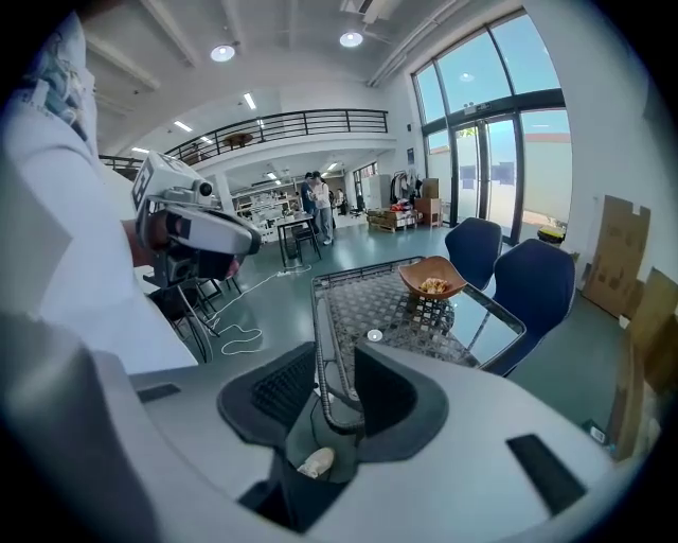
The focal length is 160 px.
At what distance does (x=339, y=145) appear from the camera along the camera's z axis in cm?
388.2

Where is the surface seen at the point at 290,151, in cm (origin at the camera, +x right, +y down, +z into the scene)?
(-127.4, -317.8, 367.8)

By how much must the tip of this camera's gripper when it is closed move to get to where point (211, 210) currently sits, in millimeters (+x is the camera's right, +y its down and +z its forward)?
(-146, -123, 51)

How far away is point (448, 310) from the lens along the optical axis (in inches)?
18.48

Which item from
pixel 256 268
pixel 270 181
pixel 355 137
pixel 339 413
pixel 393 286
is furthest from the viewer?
pixel 270 181

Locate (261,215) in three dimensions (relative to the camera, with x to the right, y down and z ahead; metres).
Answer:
(-2.117, -1.451, 4.055)

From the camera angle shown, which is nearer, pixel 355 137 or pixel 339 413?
pixel 339 413

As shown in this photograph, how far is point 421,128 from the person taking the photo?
3291 millimetres

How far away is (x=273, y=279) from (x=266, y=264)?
2.295 ft

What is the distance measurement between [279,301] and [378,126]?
5589 millimetres

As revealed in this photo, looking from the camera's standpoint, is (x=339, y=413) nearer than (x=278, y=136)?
Yes

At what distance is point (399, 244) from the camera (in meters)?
2.896

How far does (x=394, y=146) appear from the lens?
4122mm

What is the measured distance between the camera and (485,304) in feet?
1.439

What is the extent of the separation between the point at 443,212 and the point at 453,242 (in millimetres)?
3453

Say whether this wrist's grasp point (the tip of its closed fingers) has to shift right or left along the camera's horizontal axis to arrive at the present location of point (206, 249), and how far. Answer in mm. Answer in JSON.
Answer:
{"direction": "left", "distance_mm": 116}

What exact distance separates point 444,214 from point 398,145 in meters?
2.500

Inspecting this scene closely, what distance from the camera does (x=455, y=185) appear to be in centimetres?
301.8

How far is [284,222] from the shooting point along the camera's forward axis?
8.260ft

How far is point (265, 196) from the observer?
4.135 meters

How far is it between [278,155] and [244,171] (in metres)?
1.216

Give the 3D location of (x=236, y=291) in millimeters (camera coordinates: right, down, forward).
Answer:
(-1444, 325, 2055)

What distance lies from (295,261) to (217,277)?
8.753 ft

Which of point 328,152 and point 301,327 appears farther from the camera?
point 328,152

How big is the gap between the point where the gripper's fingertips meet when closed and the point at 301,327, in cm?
138.2

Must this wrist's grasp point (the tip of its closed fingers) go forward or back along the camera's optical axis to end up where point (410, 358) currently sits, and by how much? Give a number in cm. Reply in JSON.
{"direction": "back", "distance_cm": 3.6}

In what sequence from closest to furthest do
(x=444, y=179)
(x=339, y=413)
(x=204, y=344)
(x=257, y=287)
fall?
(x=339, y=413), (x=204, y=344), (x=257, y=287), (x=444, y=179)
